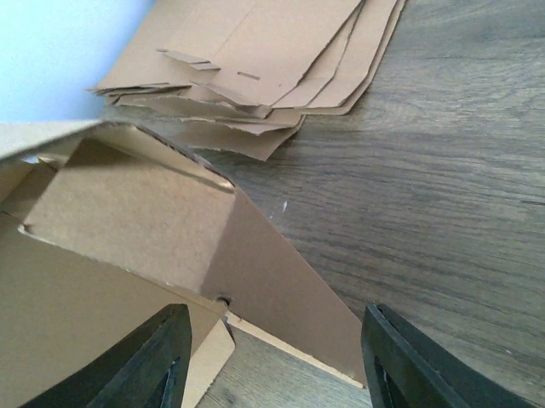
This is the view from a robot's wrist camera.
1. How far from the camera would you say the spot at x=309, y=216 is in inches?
12.2 in.
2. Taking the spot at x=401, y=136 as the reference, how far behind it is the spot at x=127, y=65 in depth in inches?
by 13.9 in
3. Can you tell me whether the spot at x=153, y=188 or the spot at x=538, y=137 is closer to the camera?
The closer one is the spot at x=153, y=188.
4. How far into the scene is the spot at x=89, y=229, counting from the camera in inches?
Close to 2.7 in.
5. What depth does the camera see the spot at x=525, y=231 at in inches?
8.7 in from the camera.
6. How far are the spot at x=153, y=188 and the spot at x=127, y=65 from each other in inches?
The distance is about 27.1 in.
